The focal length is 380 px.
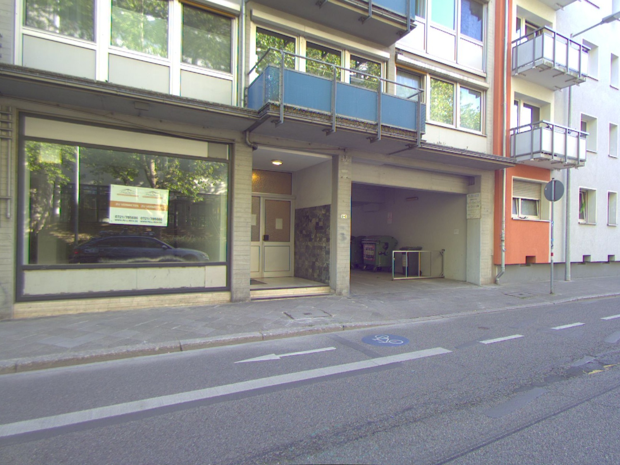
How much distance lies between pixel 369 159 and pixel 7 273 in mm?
8019

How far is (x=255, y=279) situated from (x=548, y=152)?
9.48m

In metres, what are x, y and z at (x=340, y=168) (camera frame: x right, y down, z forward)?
(0.78, -1.53, 9.46)

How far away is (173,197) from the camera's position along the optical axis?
55.2 ft

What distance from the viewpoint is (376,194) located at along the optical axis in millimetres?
16295

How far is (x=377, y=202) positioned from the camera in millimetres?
16779

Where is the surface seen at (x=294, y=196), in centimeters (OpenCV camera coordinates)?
(-45, -105, 1158)

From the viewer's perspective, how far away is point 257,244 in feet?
36.5

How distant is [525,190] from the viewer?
13.0m

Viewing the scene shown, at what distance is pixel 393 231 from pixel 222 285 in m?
9.24

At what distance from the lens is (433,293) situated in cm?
972

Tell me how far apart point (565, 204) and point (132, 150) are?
45.8ft

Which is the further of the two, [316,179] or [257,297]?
[316,179]

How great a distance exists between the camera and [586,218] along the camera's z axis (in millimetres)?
14675

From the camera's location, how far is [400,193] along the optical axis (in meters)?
15.5

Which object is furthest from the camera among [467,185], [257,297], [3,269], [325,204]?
[467,185]

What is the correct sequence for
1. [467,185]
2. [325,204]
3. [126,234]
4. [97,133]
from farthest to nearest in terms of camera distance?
1. [126,234]
2. [467,185]
3. [325,204]
4. [97,133]

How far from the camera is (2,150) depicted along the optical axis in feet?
21.6

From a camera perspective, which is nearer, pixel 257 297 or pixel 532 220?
pixel 257 297

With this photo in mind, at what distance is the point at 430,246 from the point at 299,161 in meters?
6.24

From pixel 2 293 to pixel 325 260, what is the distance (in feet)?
20.6

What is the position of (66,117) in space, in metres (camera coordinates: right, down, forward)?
(-4.28, -1.95, 7.06)

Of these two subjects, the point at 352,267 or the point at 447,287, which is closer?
the point at 447,287
